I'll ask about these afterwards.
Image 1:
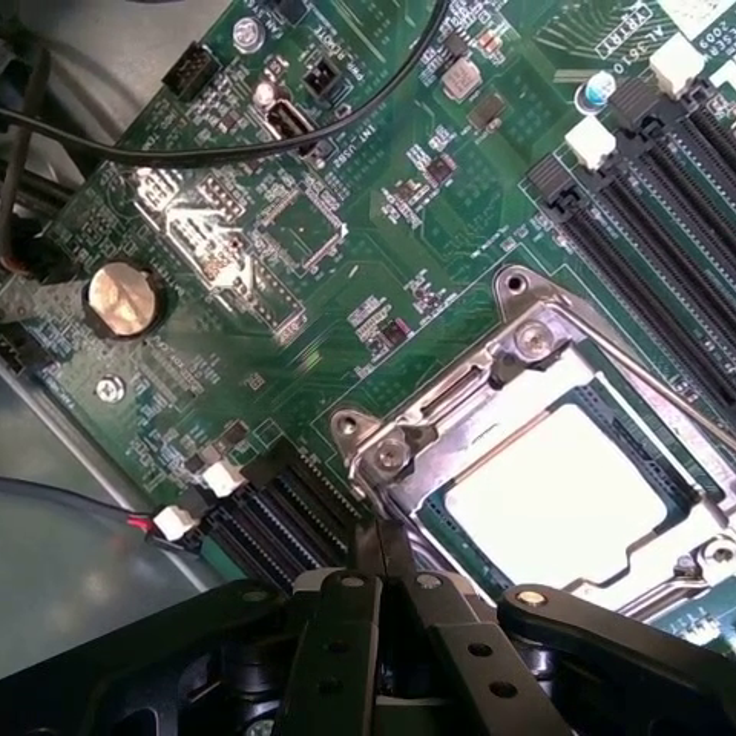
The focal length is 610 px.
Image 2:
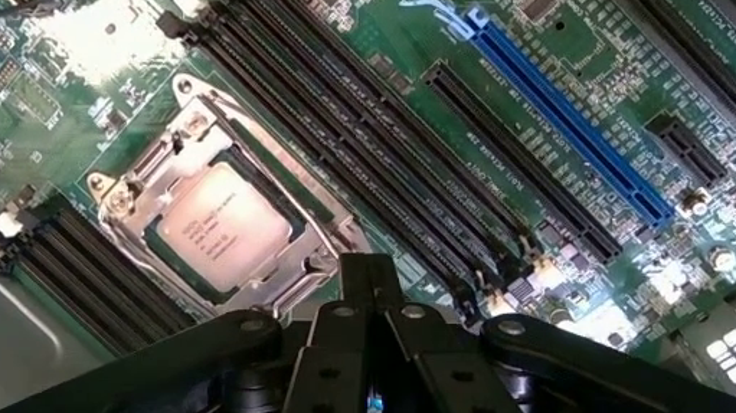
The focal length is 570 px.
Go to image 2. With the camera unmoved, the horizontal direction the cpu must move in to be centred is right.
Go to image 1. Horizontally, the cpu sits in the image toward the right.
